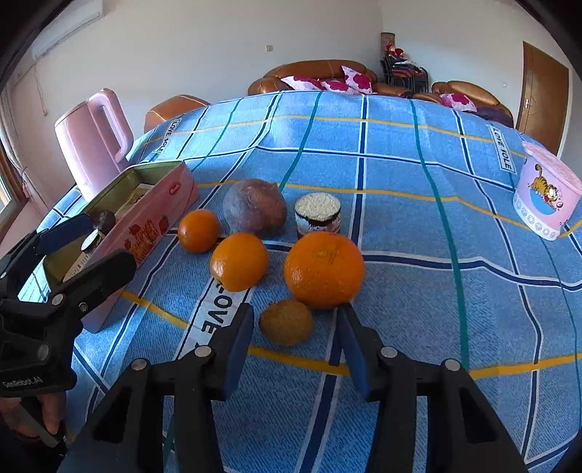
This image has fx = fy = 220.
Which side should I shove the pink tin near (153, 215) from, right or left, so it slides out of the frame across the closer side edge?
right
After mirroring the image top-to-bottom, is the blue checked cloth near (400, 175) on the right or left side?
right
